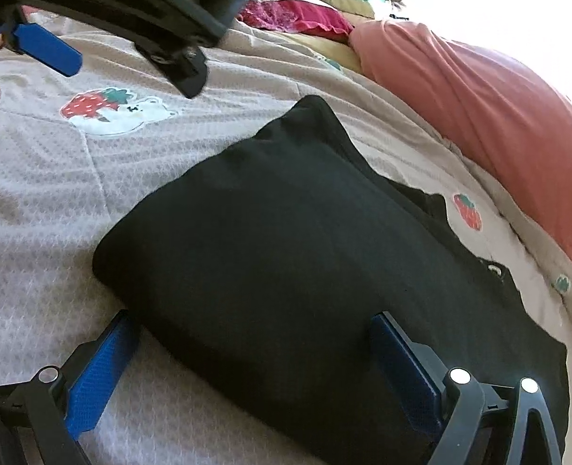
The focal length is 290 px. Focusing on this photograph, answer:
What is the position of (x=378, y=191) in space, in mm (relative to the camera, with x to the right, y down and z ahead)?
(72, -32, 216)

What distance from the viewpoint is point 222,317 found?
0.10m

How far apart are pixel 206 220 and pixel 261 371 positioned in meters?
0.07

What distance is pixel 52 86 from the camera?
179 mm

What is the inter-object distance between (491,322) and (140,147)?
0.30 meters

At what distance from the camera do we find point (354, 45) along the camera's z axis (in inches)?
23.44

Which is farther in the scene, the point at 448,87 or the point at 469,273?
the point at 448,87

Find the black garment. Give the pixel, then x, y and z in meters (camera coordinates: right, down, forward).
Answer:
(318, 293), at (0.014, 0.025, 0.116)

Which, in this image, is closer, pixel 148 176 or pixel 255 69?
pixel 148 176

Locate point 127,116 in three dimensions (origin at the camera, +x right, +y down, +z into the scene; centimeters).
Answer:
(-12.2, -9.3, 18.9)

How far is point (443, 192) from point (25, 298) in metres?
0.41

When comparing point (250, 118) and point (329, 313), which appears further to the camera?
point (250, 118)

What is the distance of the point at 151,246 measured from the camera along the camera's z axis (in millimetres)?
103

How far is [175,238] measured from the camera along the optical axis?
110mm

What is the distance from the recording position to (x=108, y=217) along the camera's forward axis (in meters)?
0.12

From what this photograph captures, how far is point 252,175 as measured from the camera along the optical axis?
0.15 m

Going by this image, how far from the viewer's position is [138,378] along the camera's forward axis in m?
0.09

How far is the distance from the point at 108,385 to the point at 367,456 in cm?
10.3
